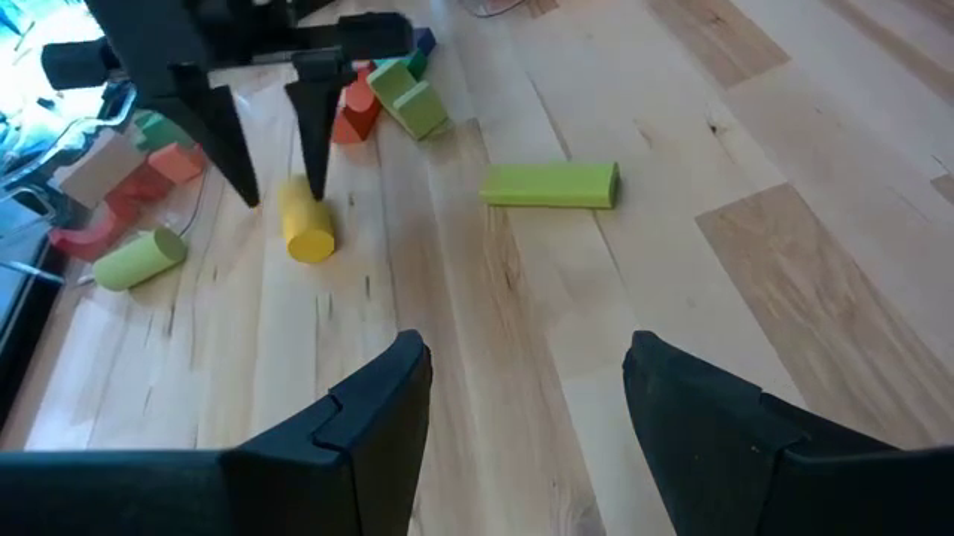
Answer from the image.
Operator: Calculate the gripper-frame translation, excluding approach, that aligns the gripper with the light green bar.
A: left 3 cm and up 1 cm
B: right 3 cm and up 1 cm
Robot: B
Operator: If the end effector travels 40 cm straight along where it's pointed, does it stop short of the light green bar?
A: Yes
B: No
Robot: B
